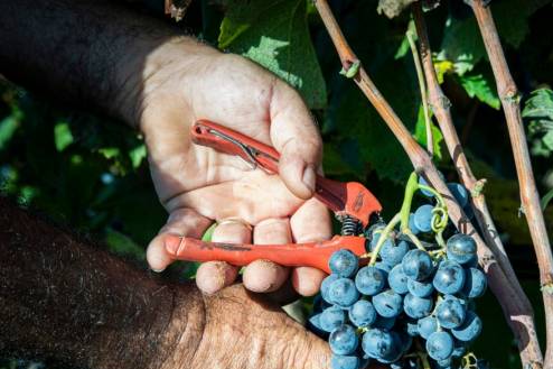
Quick question, how long is the red handle at <263, 251>? approximately 13.0 centimeters
The red handle at <263, 251> — depth? approximately 76.1 centimeters
